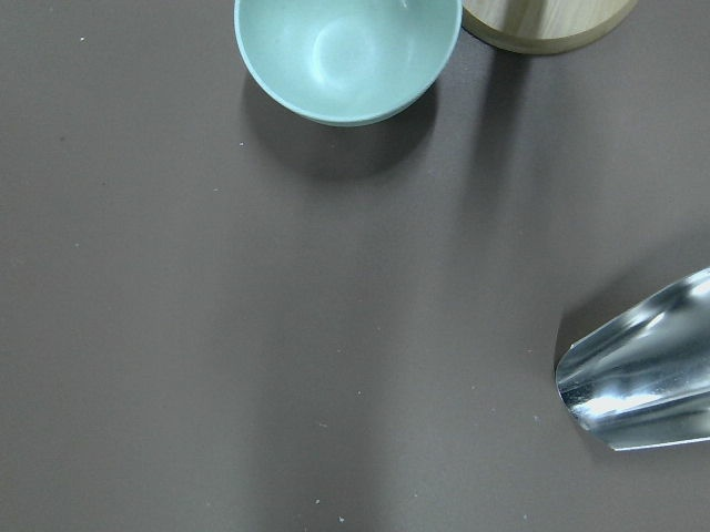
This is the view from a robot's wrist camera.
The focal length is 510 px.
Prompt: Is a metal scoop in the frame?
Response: yes

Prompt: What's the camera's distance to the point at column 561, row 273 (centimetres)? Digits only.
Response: 33.0

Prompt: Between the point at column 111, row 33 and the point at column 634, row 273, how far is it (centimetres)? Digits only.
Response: 39.5

